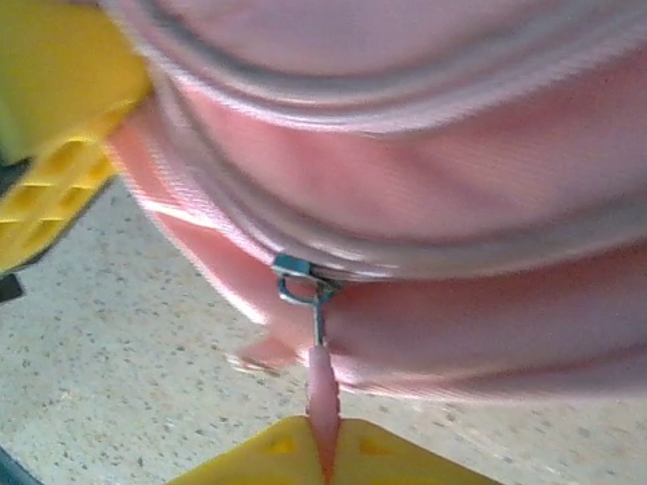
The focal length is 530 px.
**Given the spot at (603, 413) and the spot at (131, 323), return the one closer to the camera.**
The spot at (603, 413).

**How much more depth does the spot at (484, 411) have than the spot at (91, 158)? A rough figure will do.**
0.06 m.

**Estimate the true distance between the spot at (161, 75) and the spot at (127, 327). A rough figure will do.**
0.18 m.

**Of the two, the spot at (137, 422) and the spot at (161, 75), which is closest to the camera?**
The spot at (161, 75).

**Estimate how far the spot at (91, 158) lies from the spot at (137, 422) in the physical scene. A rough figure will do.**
0.18 m.

